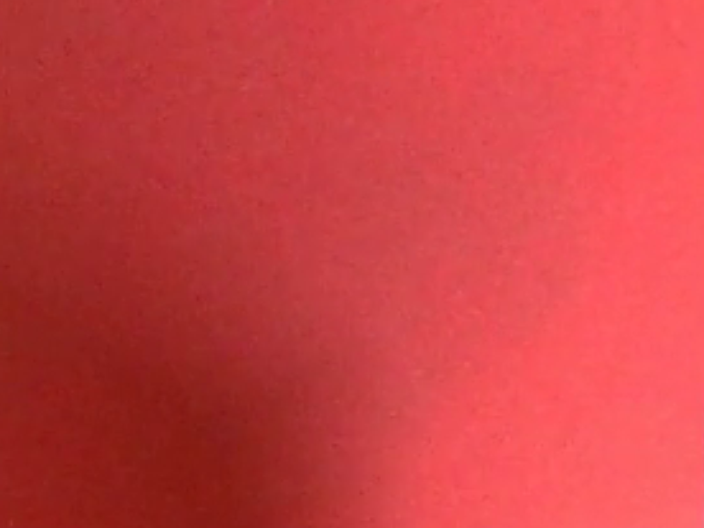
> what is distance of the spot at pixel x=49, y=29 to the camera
7.4 cm, roughly.
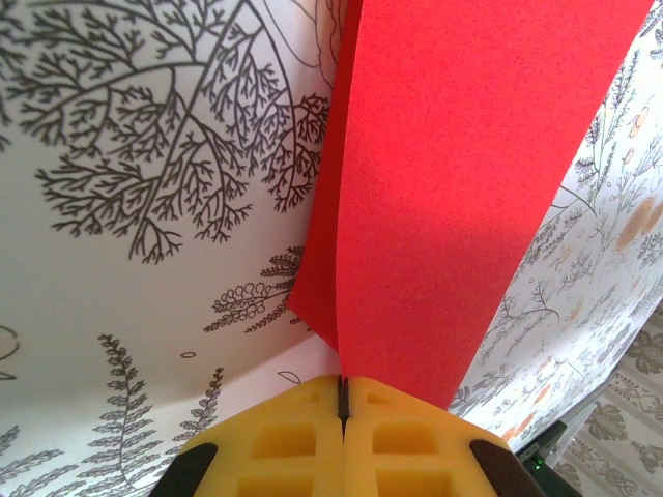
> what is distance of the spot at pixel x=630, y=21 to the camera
11.9 cm, roughly.
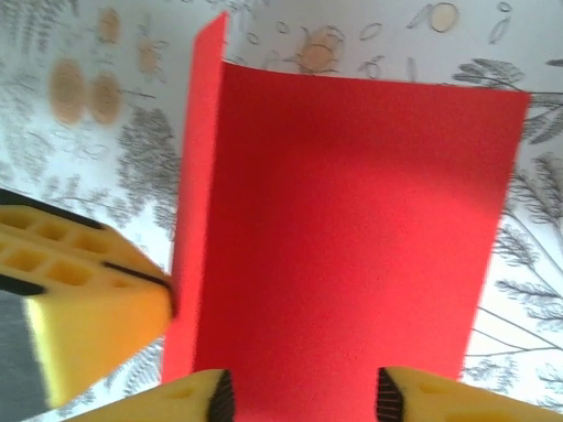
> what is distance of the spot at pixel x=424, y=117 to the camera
14.6 cm, roughly.
